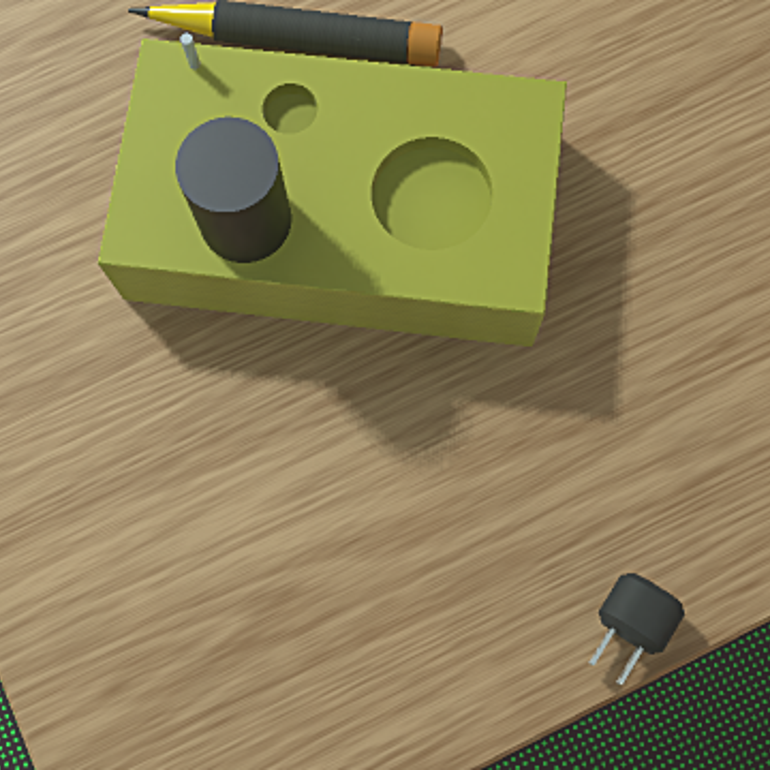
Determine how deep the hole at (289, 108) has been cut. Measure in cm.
0.9
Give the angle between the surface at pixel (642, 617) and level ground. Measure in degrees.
1
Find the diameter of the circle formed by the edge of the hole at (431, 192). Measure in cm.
4.9
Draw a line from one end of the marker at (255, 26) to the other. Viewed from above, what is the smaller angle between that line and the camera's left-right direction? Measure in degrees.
8
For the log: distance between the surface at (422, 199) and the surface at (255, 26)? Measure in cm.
12.0
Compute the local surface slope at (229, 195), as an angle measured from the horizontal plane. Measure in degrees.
0
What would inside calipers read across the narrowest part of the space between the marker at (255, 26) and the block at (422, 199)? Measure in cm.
2.3
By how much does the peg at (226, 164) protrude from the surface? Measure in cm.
5.1
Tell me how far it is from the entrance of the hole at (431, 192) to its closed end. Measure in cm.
1.0
